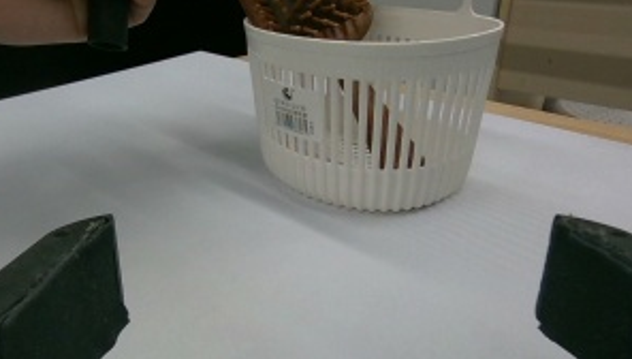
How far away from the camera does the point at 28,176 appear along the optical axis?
1.100 ft

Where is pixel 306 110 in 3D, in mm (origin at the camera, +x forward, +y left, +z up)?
(263, 6, 38)

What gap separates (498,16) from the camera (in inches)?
55.29

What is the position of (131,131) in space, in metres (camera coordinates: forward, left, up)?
(0.414, 0.168, 0.043)

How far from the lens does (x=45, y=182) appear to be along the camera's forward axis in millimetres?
326

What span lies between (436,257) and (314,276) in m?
0.066

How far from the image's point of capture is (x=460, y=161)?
0.940 feet

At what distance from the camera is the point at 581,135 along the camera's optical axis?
392 mm

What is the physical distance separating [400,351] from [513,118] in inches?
13.25

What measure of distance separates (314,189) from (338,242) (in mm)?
43

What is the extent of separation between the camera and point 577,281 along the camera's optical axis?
0.085 meters

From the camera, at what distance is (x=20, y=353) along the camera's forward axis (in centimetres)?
5.7

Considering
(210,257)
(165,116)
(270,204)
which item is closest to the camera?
(210,257)

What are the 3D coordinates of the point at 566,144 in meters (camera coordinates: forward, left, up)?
(0.377, -0.196, 0.027)

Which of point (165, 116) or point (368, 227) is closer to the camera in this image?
point (368, 227)

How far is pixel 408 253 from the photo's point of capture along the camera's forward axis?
0.250 meters

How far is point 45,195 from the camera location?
1.013ft

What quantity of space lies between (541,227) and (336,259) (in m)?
0.121

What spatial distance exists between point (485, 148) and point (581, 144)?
7.7 cm

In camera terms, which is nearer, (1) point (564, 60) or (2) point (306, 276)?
(2) point (306, 276)

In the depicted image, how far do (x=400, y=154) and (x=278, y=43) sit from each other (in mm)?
91

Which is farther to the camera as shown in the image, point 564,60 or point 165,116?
point 564,60

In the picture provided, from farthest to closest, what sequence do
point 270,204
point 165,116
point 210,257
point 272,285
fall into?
1. point 165,116
2. point 270,204
3. point 210,257
4. point 272,285
